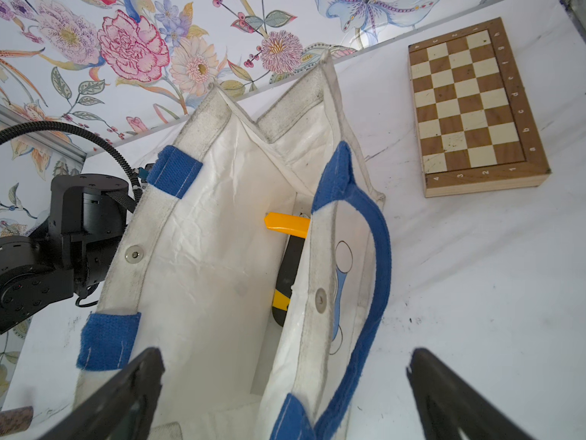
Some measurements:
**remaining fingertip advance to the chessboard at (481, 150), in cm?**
approximately 26.0 centimeters

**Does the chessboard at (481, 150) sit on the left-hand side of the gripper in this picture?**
nope

